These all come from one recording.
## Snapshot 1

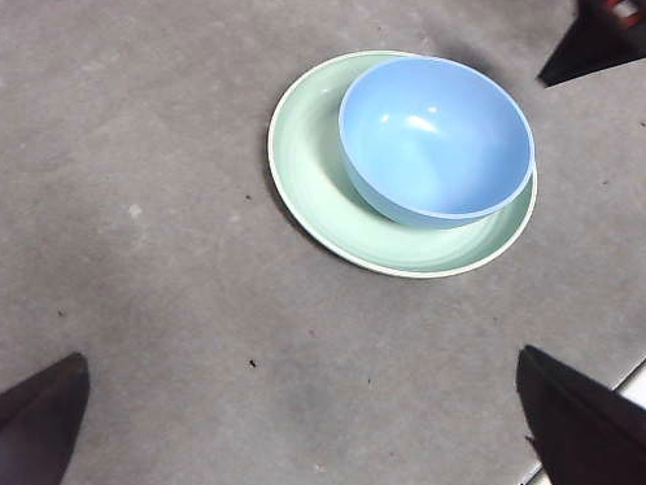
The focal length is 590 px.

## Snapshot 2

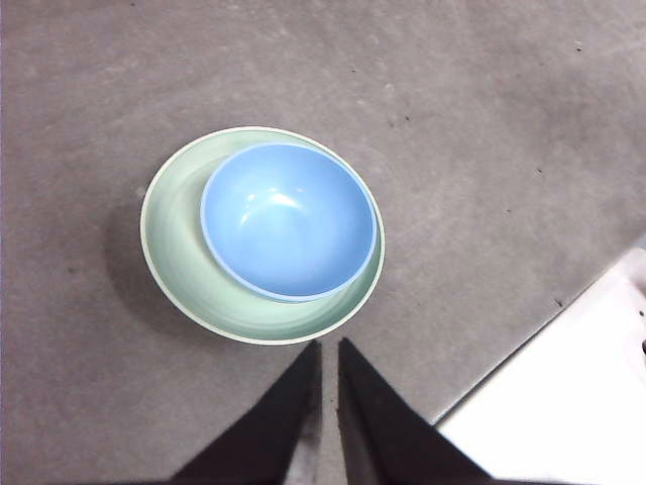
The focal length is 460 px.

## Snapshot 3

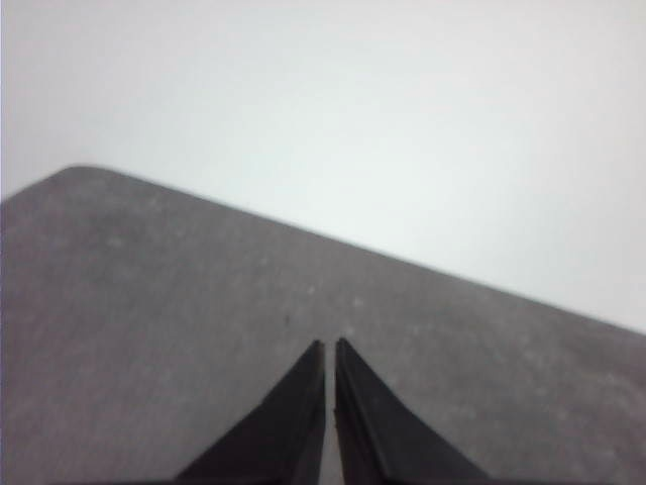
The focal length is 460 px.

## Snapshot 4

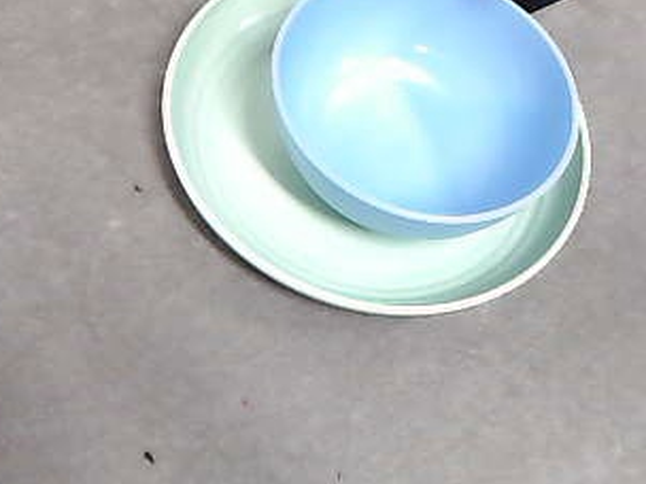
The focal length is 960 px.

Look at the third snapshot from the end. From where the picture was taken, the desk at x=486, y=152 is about 0.518 meters away.
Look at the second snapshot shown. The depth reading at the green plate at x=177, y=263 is 0.332 meters.
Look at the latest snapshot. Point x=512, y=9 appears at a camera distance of 0.449 meters.
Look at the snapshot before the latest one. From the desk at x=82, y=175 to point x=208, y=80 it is 0.226 meters.
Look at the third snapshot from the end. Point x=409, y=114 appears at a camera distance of 0.510 meters.
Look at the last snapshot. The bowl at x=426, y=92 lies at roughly 0.473 meters from the camera.
